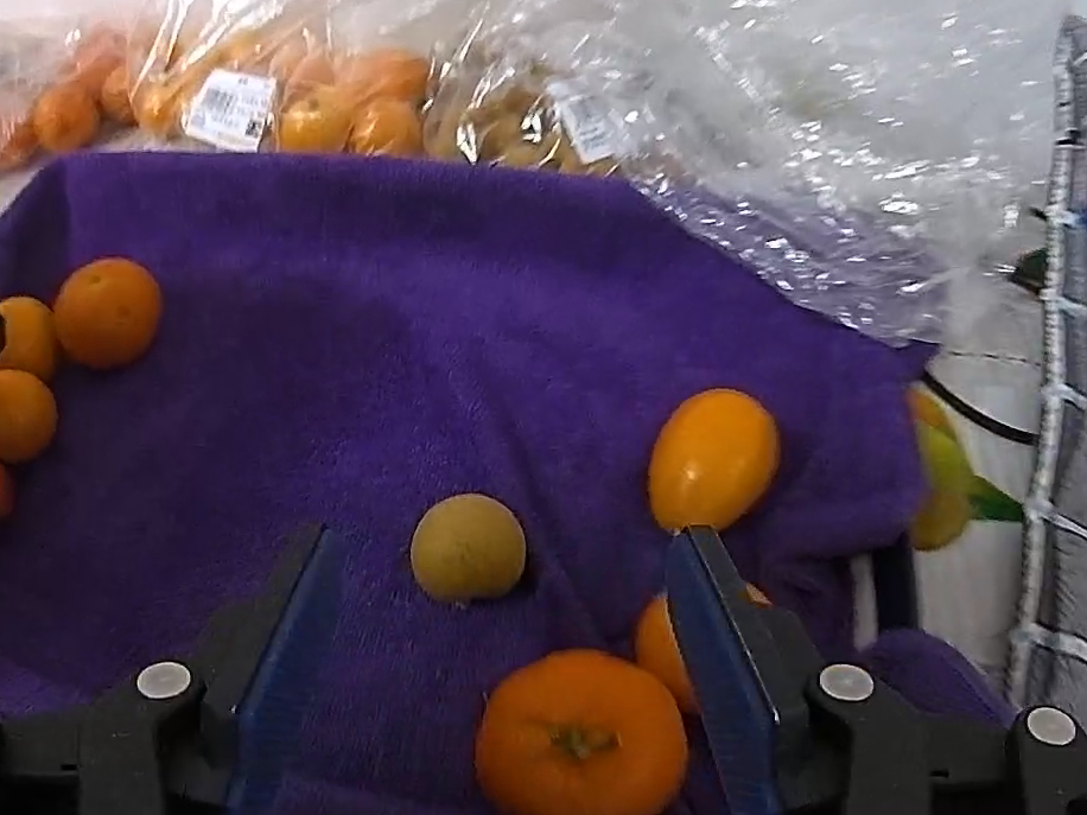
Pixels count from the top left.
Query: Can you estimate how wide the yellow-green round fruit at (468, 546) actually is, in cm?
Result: 2.8 centimetres
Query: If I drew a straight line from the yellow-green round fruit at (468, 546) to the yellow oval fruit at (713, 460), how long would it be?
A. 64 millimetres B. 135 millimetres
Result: A.
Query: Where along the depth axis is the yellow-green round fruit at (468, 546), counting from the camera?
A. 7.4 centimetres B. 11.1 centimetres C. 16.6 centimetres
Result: C.
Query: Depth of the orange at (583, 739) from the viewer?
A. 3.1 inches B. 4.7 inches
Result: B.
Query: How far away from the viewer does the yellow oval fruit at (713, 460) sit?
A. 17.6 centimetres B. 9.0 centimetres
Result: A.
